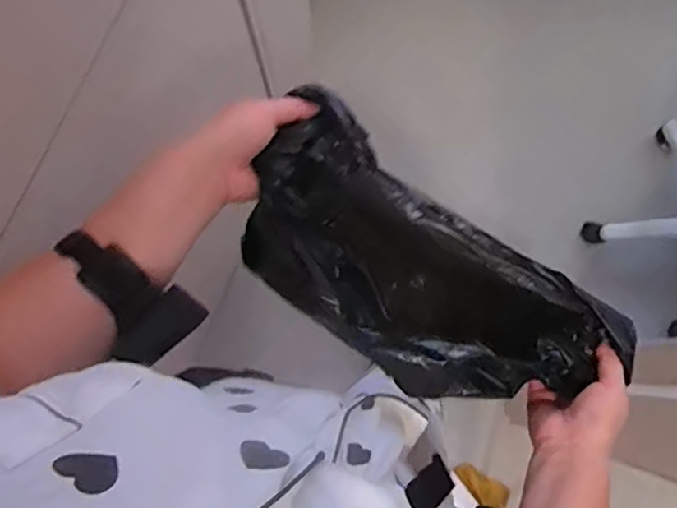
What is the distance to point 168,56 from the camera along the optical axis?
0.730 metres

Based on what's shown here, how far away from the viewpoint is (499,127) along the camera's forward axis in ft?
4.970

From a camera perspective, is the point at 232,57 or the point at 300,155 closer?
the point at 300,155

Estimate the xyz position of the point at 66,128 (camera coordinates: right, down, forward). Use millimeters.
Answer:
(-256, -118, 619)

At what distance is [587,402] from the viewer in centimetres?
54.2

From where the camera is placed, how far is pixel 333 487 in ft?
1.036

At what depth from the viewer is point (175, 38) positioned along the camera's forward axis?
28.74 inches

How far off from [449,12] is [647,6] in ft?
1.692

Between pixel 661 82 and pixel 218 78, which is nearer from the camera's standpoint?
pixel 218 78

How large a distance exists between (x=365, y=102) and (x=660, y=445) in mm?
964

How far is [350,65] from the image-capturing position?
4.771ft

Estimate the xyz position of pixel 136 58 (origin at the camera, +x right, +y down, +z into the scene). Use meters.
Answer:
(-0.208, -0.202, 0.676)

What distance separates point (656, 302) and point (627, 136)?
422 millimetres

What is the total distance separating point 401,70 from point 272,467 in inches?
51.33

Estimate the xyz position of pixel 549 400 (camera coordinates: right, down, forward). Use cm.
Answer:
(19.5, 13.5, 58.9)

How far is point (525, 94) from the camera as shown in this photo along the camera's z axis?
1.527 m

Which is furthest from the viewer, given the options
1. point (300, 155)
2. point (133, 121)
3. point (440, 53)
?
point (440, 53)

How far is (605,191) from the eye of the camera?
59.07 inches

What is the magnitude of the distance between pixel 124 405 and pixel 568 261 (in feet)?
4.199

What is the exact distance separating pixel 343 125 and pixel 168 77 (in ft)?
0.930

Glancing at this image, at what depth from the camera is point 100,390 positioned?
316 millimetres

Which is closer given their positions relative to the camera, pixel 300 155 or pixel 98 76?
pixel 300 155

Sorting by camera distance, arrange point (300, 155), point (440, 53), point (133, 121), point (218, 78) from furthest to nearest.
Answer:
point (440, 53)
point (218, 78)
point (133, 121)
point (300, 155)
